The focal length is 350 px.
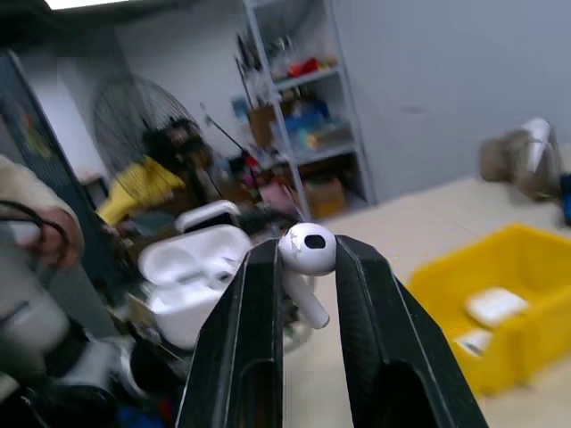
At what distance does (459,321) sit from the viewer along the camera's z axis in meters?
0.386

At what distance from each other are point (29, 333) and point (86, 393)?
0.229 ft

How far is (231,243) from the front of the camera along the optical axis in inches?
8.45

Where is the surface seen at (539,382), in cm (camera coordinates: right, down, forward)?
(23.0, 14.8, 30.7)

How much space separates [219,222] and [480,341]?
302mm

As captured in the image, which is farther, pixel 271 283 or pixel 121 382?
pixel 121 382

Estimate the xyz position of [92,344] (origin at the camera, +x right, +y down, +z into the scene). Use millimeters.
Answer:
(-181, 125, 333)

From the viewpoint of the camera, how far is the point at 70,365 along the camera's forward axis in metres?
0.308

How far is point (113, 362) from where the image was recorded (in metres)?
0.327

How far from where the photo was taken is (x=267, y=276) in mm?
74

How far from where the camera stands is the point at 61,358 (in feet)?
0.999

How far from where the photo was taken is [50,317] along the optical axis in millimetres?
304

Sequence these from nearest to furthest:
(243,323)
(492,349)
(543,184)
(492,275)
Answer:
1. (243,323)
2. (492,349)
3. (492,275)
4. (543,184)

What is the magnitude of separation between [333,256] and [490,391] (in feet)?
1.009

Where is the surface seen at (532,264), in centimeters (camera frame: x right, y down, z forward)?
(28.8, 5.6, 39.5)

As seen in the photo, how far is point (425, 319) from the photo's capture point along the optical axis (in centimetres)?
6.5

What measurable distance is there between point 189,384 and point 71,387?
310 mm

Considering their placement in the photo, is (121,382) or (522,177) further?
(522,177)

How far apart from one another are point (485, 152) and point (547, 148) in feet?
0.478

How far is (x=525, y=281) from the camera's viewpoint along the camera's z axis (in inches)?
15.84

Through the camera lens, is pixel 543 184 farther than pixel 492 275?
Yes

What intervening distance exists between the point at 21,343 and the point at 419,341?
332mm

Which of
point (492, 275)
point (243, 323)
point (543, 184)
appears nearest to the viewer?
point (243, 323)
